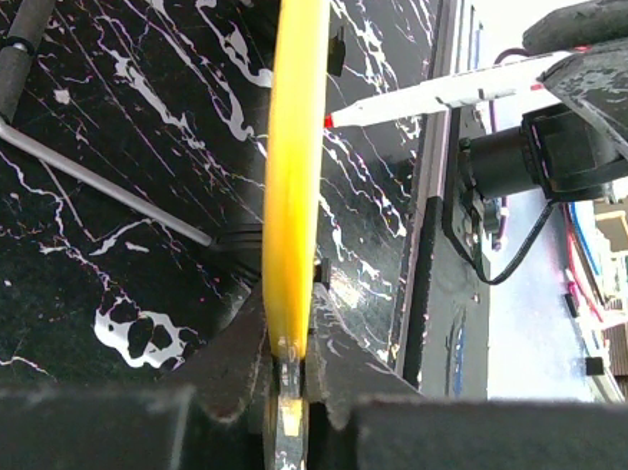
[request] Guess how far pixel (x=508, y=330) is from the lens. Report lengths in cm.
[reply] About 58.3 centimeters from the camera.
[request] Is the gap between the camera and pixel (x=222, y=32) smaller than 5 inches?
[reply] No
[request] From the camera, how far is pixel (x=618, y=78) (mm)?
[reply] 163 millimeters.
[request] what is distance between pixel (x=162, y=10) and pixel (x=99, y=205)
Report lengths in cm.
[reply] Best guess: 10.8 centimeters.
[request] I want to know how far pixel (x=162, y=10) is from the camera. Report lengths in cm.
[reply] Approximately 26.1 centimeters.
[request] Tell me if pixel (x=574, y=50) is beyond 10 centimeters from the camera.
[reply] Yes
